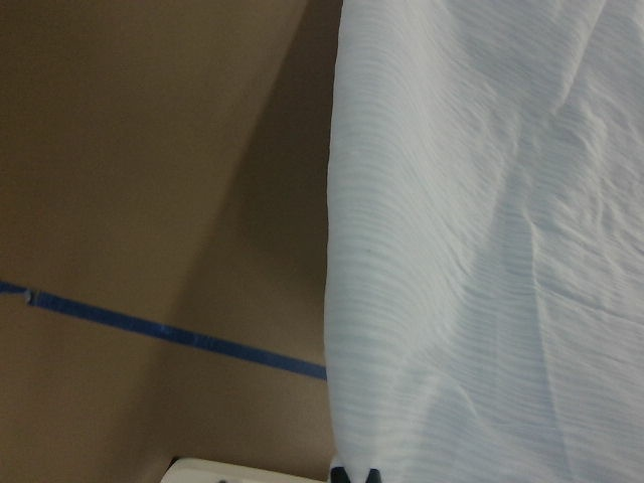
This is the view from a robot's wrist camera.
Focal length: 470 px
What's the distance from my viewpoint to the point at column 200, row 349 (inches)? Roughly 11.9 inches
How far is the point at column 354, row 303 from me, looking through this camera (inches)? Roughly 6.2 inches
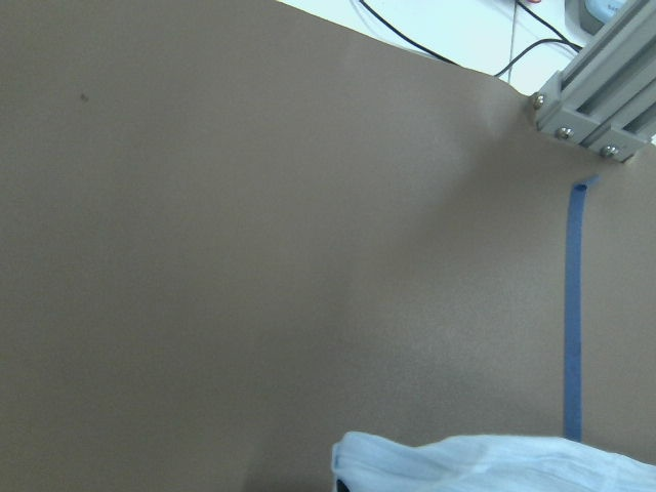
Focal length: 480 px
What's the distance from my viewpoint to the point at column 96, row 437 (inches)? Roughly 7.0 inches
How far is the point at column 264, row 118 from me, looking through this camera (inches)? Roughly 10.2 inches
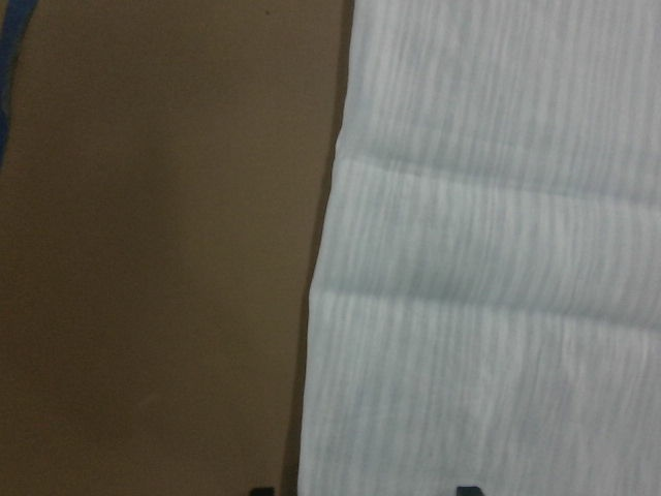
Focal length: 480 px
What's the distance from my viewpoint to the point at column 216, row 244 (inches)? Roughly 6.1 inches
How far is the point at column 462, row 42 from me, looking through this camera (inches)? Roughly 6.4 inches
